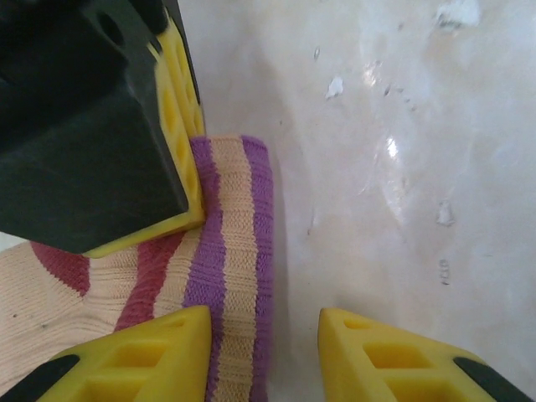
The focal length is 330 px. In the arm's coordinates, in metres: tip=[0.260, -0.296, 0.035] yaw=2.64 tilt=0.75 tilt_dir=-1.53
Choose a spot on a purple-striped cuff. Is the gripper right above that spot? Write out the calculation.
Purple-striped cuff: pixel (226, 251)
Spot straight below the gripper: (274, 320)
Gap right in the image: about -0.013 m
Gap up in the image: about 0.020 m
Image right, in the arm's axes = (cos(yaw), sin(yaw)) = (cos(2.64), sin(2.64)) = (-0.877, 0.481)
Image up, in the arm's axes = (-sin(yaw), cos(yaw)) = (-0.481, -0.877)
Move = gap right * image right + gap up * image up = -0.013 * (-0.877, 0.481) + 0.020 * (-0.481, -0.877) = (0.002, -0.024) m
New position = tip + move = (0.260, -0.296) + (0.002, -0.024) = (0.262, -0.320) m
Distance to move = sqrt(0.002^2 + (-0.024)^2) = 0.024 m
Lined up (within 0.02 m)? 0.024 >= 0.02, so no
